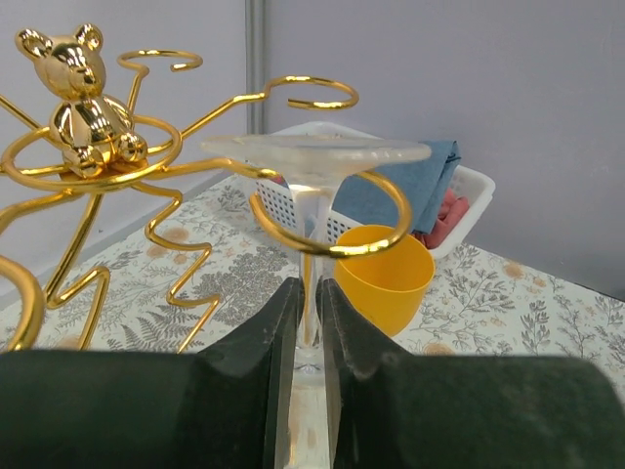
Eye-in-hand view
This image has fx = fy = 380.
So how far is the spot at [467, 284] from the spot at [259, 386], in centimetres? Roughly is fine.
54cm.
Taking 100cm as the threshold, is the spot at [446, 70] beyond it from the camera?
No.
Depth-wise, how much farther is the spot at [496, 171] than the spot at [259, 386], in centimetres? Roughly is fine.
55cm.
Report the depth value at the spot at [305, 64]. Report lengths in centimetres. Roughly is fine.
69cm.
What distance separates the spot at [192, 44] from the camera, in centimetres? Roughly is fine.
58cm.
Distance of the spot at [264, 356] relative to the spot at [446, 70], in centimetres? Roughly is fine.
61cm.
